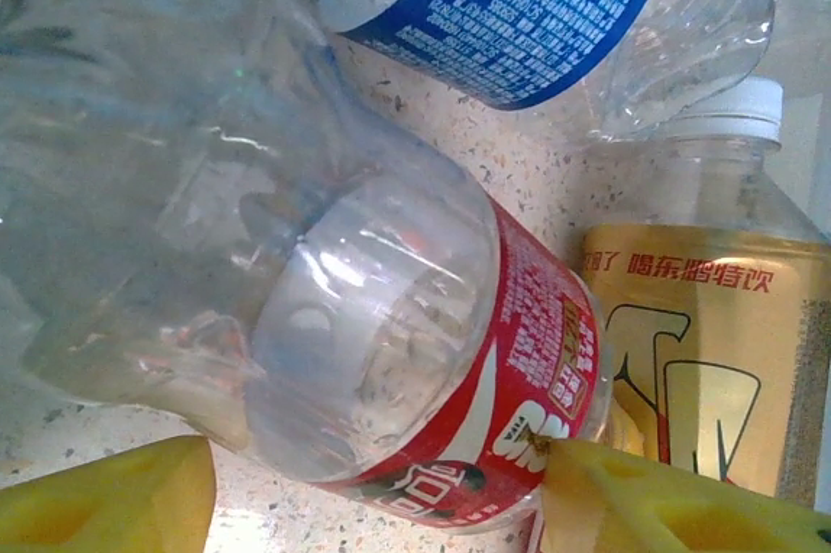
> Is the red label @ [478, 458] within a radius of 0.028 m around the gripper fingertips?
Yes
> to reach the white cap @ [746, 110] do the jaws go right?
Yes
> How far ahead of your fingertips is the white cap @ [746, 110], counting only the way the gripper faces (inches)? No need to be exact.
4 in
